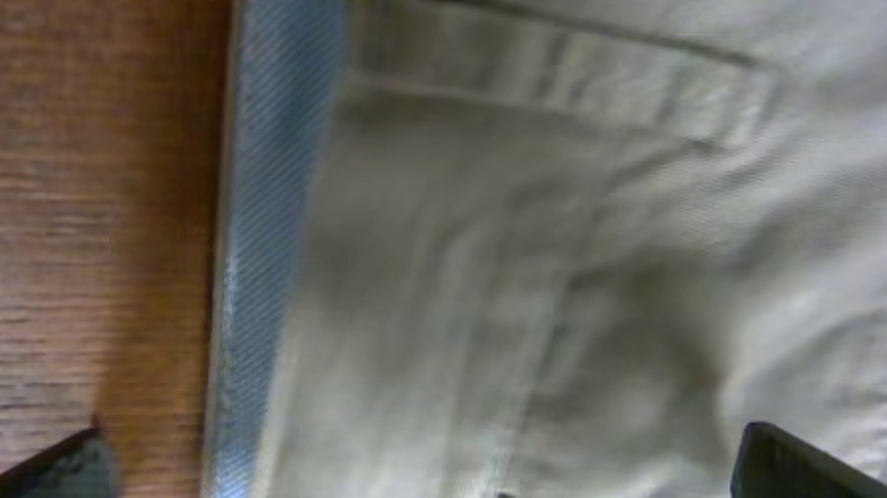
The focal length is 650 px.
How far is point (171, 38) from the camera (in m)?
0.08
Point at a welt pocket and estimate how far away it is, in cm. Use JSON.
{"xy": [441, 44], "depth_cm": 9.1}
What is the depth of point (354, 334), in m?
0.10
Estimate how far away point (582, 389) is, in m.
0.11
